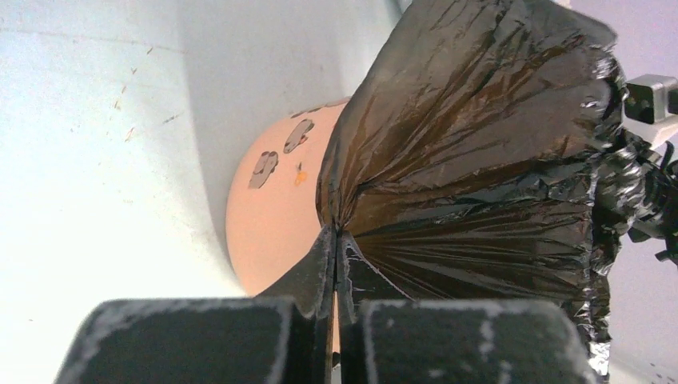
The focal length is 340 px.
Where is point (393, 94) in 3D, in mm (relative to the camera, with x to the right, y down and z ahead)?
(23, -42, 147)

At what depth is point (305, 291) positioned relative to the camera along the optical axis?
0.08 metres

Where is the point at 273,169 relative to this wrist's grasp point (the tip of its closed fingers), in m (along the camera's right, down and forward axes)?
(-0.045, -0.034, 0.088)

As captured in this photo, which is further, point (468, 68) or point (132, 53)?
point (132, 53)

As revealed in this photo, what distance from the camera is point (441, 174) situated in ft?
0.44

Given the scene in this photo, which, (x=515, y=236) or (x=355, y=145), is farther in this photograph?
(x=355, y=145)

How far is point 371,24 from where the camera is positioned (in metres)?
0.44

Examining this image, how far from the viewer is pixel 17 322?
0.616ft

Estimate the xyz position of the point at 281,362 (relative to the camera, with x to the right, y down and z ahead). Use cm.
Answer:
(-0.6, 1.6, 3.2)

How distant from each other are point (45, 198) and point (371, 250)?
0.19 metres

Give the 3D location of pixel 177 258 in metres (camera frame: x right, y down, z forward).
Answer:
(-0.122, 0.049, 0.255)

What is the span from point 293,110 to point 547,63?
0.25 m

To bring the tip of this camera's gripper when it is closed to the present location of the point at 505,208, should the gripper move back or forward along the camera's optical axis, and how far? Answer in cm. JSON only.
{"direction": "back", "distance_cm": 2.0}

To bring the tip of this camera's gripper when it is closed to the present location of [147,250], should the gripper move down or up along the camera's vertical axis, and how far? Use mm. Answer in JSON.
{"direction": "down", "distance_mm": 23}

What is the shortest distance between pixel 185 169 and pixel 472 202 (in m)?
0.21

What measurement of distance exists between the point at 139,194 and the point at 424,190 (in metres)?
0.20

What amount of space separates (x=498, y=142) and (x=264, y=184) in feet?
0.52

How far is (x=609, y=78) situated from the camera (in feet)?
0.41

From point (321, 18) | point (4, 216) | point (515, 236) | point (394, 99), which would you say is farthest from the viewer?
point (321, 18)

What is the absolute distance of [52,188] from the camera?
0.20m

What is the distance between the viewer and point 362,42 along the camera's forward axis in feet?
1.40

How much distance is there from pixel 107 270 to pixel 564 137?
26.0cm

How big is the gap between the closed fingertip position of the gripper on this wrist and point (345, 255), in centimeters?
4.3

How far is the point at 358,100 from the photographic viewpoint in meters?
0.15

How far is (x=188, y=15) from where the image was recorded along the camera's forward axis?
25.7 centimetres

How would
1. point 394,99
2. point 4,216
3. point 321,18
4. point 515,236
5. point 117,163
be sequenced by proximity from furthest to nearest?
1. point 321,18
2. point 117,163
3. point 4,216
4. point 394,99
5. point 515,236

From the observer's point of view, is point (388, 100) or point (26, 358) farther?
point (26, 358)
